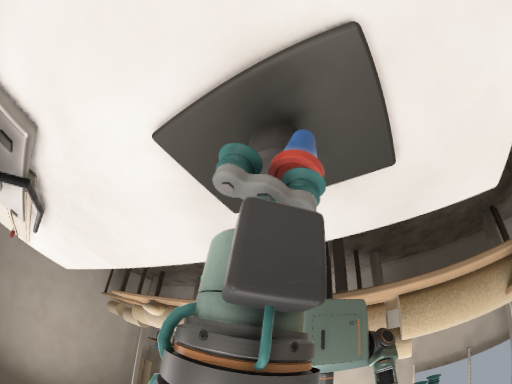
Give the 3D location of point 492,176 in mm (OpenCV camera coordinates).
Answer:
(476, -31, 250)

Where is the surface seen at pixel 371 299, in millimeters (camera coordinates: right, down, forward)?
(727, 676, 1122)

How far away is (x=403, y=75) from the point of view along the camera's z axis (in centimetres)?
17.6

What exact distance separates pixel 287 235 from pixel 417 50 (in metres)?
0.24

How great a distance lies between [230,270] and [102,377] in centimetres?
542.3

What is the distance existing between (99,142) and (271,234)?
35.8cm

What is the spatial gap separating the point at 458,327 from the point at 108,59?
3357 mm

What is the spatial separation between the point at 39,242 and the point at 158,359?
3988 millimetres

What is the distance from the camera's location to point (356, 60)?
0.16 metres

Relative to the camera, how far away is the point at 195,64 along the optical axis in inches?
7.80

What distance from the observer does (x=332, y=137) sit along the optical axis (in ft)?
0.78

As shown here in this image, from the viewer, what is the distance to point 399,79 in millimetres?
181

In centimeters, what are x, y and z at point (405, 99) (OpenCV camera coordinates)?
(17.5, -10.9, 19.8)

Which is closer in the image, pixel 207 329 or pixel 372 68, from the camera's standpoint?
pixel 207 329

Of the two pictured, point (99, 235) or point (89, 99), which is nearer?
point (89, 99)

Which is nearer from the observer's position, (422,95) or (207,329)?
(207,329)

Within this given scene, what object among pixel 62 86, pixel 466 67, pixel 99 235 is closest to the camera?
pixel 466 67

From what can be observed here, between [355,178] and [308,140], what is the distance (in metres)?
0.18

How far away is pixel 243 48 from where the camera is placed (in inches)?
7.21

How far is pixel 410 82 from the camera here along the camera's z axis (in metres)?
0.18

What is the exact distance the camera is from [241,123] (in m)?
0.24

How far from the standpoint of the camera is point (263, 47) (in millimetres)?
181

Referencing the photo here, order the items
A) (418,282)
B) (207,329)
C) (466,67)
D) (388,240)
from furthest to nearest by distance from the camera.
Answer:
(388,240), (418,282), (466,67), (207,329)
